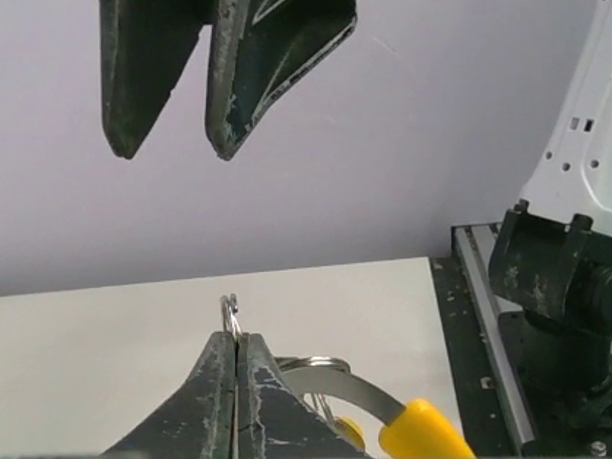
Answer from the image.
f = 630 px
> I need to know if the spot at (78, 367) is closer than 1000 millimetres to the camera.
Yep
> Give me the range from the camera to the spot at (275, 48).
Roughly 193 millimetres
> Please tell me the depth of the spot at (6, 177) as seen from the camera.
Roughly 820 millimetres
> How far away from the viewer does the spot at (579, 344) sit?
Roughly 471 millimetres
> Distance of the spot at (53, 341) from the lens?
Roughly 705 millimetres
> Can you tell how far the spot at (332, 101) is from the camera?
Roughly 762 millimetres
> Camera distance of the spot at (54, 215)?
Roughly 839 millimetres
